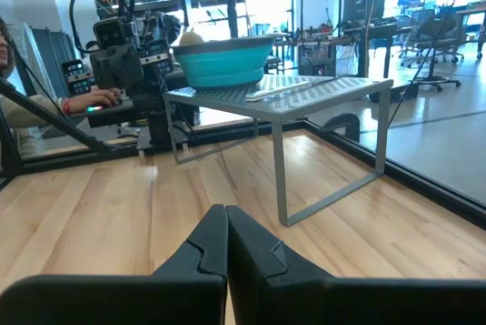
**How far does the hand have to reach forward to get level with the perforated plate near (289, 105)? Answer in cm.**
26.5 centimetres along the approach axis.

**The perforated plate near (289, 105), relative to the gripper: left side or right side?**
Pretty sure it's right.

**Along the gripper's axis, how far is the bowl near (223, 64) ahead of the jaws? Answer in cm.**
Approximately 40.0 centimetres.

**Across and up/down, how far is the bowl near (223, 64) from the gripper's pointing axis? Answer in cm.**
The gripper should go 2.4 centimetres right and 4.2 centimetres up.

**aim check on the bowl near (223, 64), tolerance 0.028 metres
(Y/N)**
N

